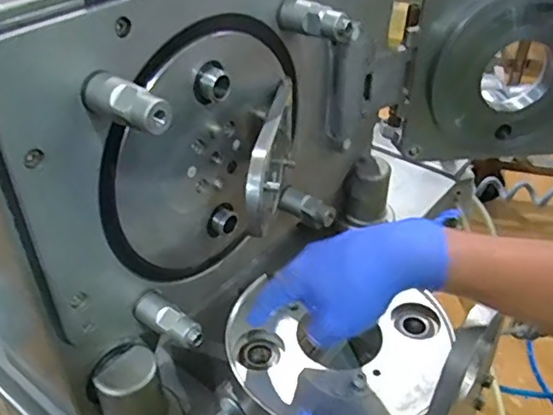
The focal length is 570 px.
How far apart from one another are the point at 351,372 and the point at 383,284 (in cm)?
13.0

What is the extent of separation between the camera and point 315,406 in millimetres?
461

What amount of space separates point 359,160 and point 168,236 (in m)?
0.380

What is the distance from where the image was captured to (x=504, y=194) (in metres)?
1.184

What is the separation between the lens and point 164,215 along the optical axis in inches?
20.74

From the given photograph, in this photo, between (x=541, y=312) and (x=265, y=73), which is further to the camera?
(x=265, y=73)

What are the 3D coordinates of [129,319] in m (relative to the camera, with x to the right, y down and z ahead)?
(-0.137, 0.104, 0.526)

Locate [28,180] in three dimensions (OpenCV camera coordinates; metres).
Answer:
(-0.169, -0.018, 0.386)

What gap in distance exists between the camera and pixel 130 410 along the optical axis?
55.6 cm

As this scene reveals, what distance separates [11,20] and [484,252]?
32.9cm

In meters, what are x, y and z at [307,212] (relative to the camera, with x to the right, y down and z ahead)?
(0.035, 0.005, 0.640)

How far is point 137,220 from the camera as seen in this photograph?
1.625 ft

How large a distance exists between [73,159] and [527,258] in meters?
0.317

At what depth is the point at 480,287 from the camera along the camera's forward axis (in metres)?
0.364

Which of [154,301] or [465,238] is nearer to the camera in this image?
[465,238]

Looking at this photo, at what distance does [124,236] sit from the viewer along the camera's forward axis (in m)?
0.480

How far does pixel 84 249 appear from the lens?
45.2 centimetres

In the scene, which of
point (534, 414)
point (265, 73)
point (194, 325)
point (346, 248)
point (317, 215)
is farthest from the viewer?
point (534, 414)

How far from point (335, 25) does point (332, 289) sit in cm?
24.2

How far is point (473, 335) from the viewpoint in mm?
417

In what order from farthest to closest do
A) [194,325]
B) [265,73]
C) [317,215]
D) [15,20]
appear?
[317,215] → [265,73] → [194,325] → [15,20]

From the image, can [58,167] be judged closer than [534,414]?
Yes

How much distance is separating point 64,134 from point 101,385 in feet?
0.790
